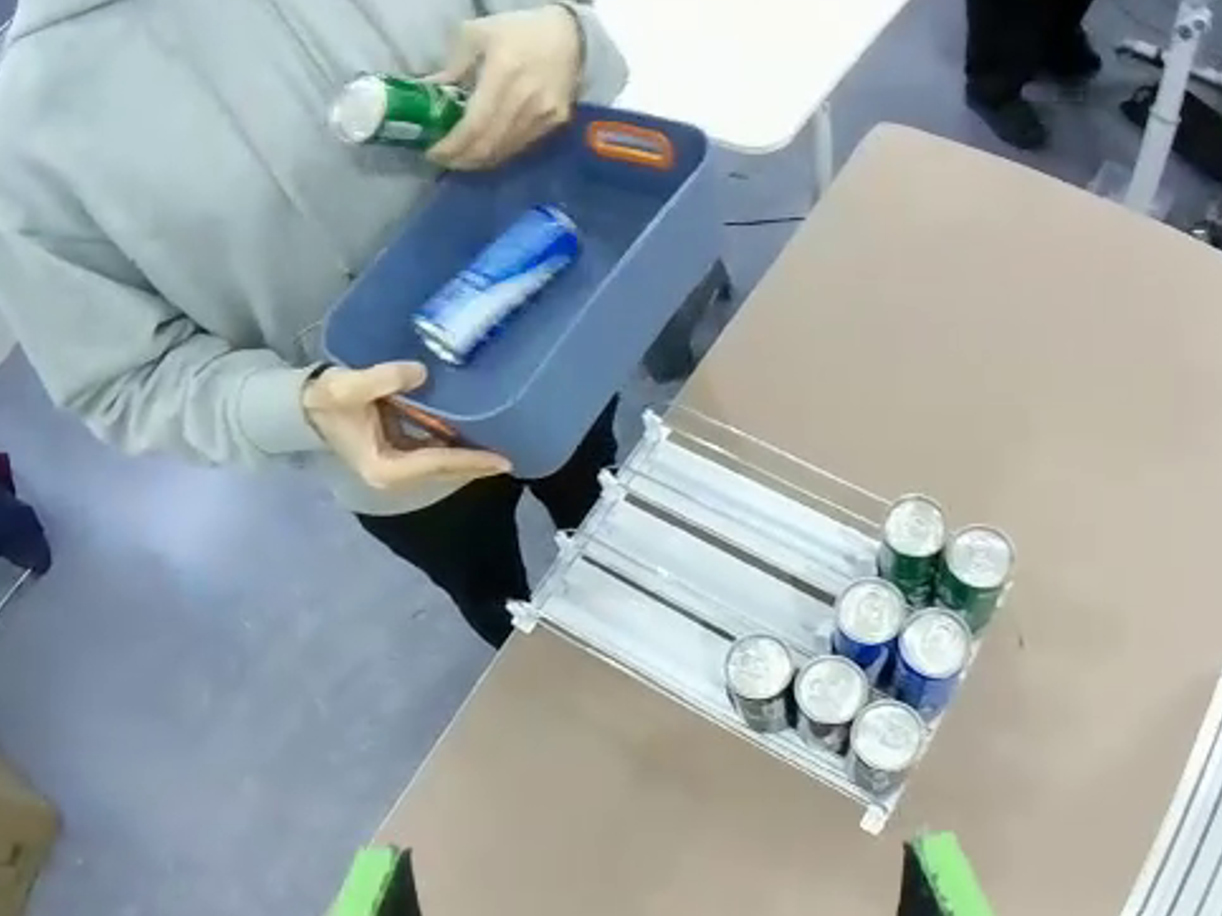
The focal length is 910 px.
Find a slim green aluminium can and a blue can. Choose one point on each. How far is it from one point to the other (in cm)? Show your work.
Slim green aluminium can: pixel (914, 527), depth: about 66.4 cm
Blue can: pixel (537, 249), depth: about 65.9 cm
Offset across the image: about 35.4 cm
Depth offset = 66.4 - 65.9 = 0.5 cm
Distance = sqrt(offset across the image^2 + depth offset^2) = sqrt(35.4^2 + 0.5^2) = 35.4 cm
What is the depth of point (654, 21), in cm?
120.3
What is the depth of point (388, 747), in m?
1.769
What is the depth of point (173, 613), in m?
1.979
